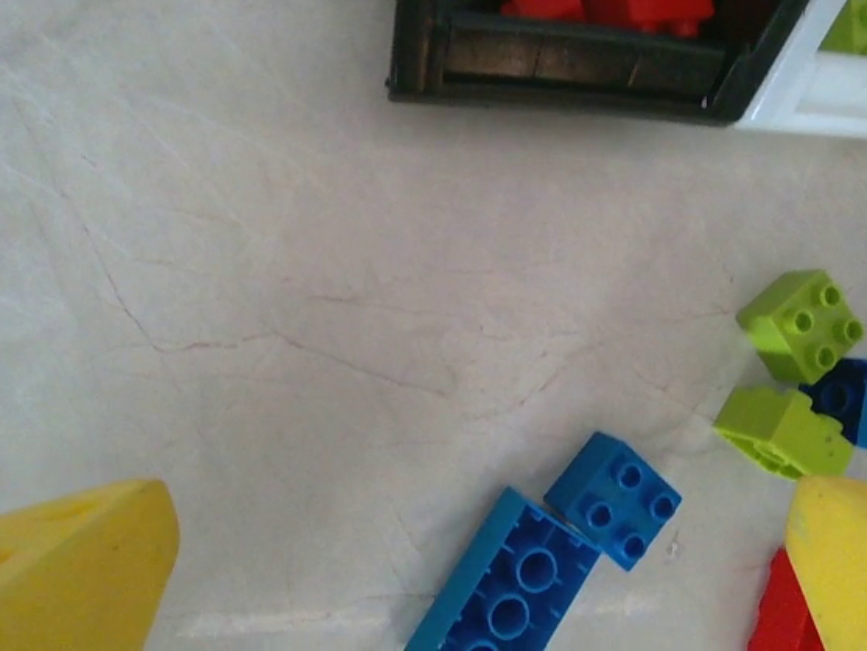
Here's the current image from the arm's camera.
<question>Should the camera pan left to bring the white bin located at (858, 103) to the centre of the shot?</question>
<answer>No</answer>
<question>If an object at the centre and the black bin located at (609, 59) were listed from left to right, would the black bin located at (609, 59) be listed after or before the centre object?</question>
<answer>After</answer>
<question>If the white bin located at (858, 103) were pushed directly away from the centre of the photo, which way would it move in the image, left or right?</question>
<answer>Right</answer>
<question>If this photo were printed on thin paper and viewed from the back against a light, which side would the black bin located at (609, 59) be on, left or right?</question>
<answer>Left</answer>
